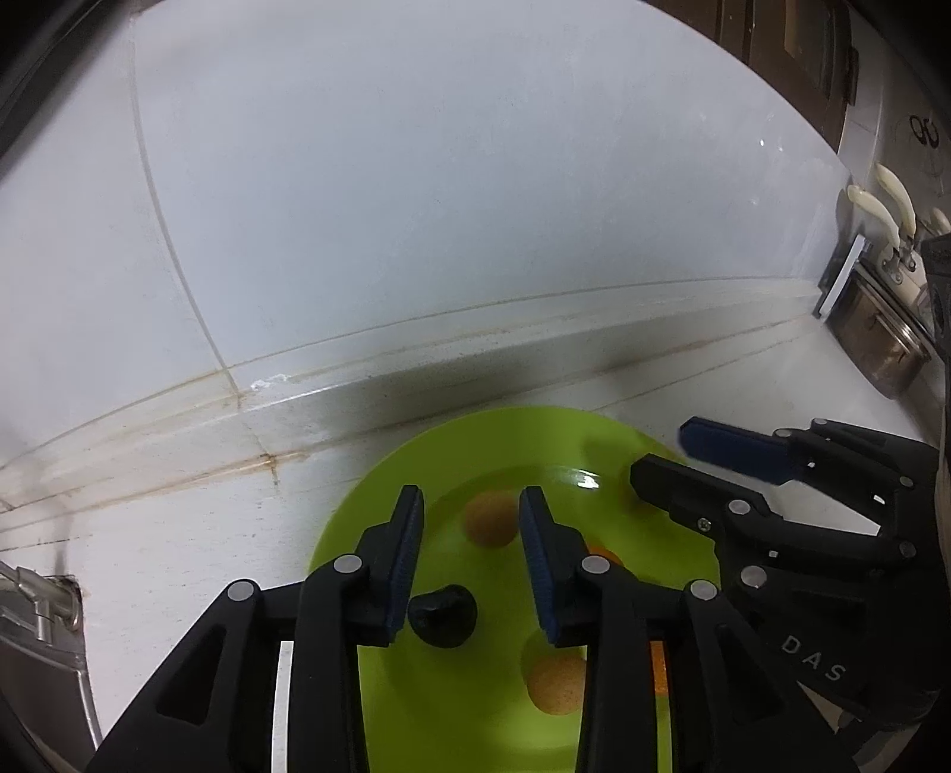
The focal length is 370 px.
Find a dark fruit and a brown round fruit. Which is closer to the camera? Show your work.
Dark fruit: at (443, 616), depth ≈ 12.4 cm
Brown round fruit: at (491, 519), depth ≈ 16.6 cm
Comparison: 12.4 < 16.6
Answer: dark fruit
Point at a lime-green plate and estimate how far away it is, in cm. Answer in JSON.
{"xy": [416, 464], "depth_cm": 17.8}
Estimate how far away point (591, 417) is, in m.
0.20
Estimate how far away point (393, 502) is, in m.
0.17
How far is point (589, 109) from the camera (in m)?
0.12
